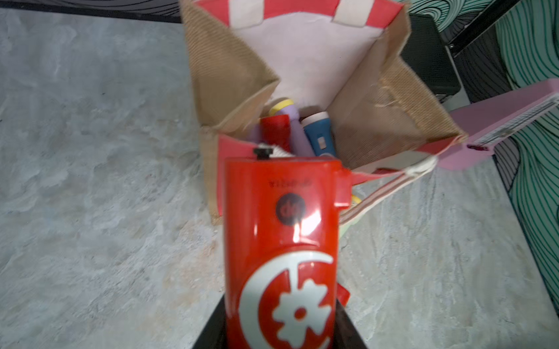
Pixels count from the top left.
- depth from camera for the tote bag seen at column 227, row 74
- 9.3 inches
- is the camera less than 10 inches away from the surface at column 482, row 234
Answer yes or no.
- no
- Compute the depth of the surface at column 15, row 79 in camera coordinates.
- 14.2 inches
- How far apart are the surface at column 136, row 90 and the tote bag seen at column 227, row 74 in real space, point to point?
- 10.4 inches
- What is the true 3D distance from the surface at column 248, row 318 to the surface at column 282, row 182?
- 1.5 inches
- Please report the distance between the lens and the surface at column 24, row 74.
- 14.5 inches
